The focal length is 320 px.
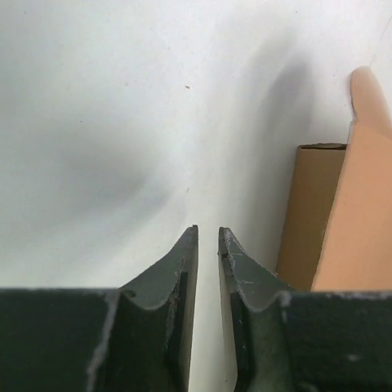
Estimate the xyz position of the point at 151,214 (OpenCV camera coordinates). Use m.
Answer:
(-0.024, 0.010, 0.172)

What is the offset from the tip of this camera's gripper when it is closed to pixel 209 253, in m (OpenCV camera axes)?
(0.004, 0.017, 0.052)

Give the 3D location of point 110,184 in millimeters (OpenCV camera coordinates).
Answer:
(-41, -6, 156)

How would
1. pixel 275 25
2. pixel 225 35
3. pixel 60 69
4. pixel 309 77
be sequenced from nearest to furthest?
pixel 60 69 → pixel 225 35 → pixel 275 25 → pixel 309 77

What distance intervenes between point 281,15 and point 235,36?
0.048m

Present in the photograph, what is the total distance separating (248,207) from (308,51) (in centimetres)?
12.6

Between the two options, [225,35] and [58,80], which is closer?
[58,80]

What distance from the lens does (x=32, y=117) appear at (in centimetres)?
13.2

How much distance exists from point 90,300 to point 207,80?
0.549ft

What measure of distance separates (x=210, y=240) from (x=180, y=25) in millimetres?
123

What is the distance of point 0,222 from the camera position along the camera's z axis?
0.428ft

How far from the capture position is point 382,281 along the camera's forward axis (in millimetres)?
215

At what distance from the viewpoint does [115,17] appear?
0.480 feet

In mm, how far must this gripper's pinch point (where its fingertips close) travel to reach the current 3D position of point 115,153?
59

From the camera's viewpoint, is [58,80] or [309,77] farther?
[309,77]

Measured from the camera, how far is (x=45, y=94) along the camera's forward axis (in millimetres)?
134

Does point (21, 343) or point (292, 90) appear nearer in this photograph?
point (21, 343)

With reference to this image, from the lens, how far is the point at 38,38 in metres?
0.129

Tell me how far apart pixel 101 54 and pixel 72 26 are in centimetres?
1.5

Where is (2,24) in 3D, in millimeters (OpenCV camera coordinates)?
(-72, -64, 122)

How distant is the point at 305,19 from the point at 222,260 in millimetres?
204

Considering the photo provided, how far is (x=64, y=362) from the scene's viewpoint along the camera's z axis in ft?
0.100

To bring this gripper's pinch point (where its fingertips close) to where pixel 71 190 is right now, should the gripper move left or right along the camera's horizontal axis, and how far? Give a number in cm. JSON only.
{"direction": "left", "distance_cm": 6.1}

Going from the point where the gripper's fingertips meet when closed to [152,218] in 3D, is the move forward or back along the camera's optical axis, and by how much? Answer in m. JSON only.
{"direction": "forward", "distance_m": 0.023}

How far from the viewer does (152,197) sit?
171 millimetres

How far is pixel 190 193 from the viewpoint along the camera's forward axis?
18.5 cm

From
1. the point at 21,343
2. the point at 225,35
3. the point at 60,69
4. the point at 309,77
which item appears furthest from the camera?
the point at 309,77
